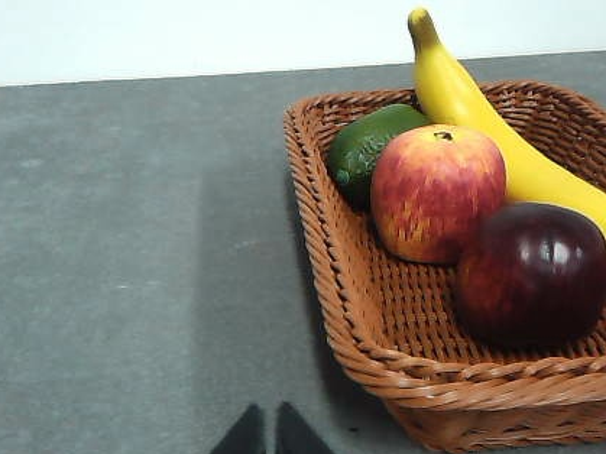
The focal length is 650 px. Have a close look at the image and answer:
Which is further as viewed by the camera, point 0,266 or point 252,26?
point 252,26

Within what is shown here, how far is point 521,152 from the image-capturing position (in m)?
0.381

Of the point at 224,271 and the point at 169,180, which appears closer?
the point at 224,271

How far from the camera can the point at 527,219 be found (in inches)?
11.12

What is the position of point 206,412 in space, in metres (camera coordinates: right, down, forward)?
(-0.042, 0.081, 0.280)

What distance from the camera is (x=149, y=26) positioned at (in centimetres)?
68.2

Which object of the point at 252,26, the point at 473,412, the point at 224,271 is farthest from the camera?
the point at 252,26

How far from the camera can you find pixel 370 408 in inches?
11.08

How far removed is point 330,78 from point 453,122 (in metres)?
0.309

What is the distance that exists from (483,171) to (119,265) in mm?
211

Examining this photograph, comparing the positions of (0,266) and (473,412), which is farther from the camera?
(0,266)

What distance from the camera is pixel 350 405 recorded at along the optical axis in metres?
0.283

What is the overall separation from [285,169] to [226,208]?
7.3 cm

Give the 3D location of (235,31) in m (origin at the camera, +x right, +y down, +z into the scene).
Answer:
(-0.071, -0.204, 0.695)

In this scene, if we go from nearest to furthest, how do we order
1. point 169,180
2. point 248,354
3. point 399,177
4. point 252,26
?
point 248,354 < point 399,177 < point 169,180 < point 252,26

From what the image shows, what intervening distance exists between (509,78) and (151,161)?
0.376m

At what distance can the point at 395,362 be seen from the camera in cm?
21.9

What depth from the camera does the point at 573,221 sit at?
0.281m

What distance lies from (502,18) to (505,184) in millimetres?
444

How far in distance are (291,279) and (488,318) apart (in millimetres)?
121

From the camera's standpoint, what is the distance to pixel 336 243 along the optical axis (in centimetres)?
28.2

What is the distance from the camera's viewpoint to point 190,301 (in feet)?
1.156

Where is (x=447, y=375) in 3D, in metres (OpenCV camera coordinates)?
(0.047, 0.048, 0.213)
